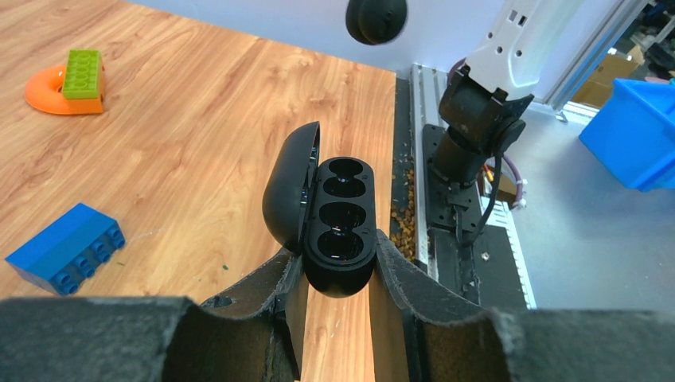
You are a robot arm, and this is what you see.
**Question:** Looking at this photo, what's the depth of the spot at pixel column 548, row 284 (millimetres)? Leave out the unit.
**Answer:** 384

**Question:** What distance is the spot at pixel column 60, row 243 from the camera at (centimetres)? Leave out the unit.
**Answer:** 26.7

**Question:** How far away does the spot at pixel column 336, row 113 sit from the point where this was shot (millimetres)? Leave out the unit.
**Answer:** 519

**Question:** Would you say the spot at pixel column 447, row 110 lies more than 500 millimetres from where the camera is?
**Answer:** nope

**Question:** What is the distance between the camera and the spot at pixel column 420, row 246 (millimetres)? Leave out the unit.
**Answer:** 384

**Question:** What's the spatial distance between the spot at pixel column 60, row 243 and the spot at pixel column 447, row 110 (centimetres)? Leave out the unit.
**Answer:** 38.6

